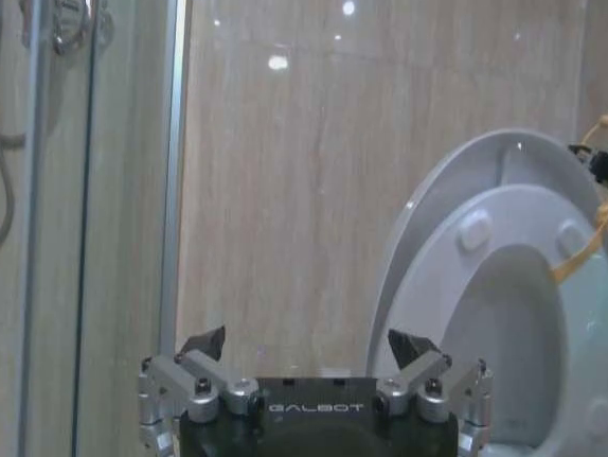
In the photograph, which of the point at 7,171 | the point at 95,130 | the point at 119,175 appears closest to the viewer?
the point at 95,130

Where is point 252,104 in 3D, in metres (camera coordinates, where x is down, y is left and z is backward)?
(-0.245, 0.138, -0.892)

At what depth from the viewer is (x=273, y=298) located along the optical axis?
0.87m

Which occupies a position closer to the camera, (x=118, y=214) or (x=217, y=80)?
(x=118, y=214)

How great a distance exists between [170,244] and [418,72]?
2.434ft

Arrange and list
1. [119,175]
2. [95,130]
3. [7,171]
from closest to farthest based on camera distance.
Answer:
[95,130]
[119,175]
[7,171]

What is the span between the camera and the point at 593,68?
929mm

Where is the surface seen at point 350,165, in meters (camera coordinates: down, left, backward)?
(-0.126, -0.119, -0.913)

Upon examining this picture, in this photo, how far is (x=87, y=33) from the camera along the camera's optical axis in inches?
19.30

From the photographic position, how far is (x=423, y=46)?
0.93m

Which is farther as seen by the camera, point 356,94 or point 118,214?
point 356,94

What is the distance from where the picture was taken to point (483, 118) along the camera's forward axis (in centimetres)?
95.0

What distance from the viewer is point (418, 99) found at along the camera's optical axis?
934mm

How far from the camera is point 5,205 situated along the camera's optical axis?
84.3cm

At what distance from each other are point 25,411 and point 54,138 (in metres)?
0.27

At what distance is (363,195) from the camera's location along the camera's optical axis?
3.001 feet

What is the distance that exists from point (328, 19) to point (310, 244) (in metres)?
0.45

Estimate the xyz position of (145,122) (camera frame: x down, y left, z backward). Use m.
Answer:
(-0.173, 0.346, -0.727)

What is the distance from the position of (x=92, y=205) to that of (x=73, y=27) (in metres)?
0.19

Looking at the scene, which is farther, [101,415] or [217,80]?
[217,80]

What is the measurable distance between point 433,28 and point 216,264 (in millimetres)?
753

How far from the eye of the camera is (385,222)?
91.8 cm

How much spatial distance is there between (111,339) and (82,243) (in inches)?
8.21
